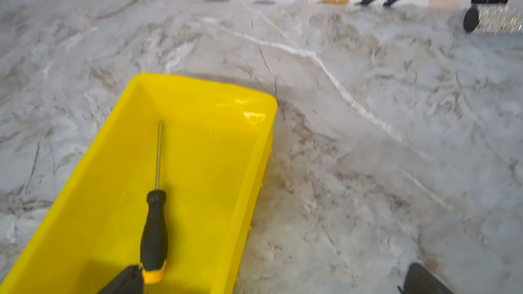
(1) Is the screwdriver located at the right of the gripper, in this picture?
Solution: No
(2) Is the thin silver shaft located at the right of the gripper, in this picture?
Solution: No
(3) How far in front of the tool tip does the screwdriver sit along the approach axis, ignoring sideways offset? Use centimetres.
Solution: 13.8 cm.
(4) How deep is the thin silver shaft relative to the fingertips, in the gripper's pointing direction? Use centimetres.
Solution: 26.4 cm or so.
